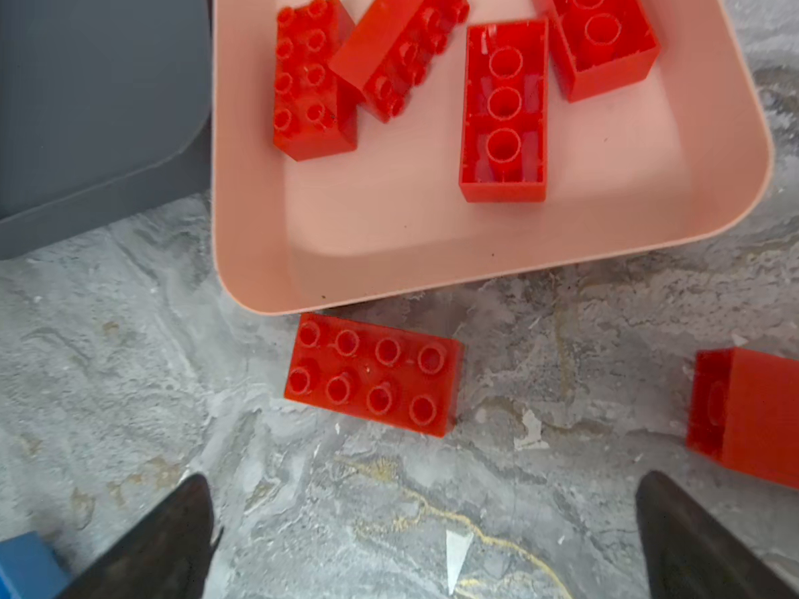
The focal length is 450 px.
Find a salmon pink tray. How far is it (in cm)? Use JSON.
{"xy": [358, 225], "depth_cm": 19.9}
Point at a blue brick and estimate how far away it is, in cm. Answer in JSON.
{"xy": [14, 580], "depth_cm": 17.7}
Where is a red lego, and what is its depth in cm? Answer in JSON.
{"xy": [604, 43], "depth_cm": 17.6}
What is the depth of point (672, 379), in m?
0.160
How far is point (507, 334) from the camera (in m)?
0.176
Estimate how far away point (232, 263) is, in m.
0.170
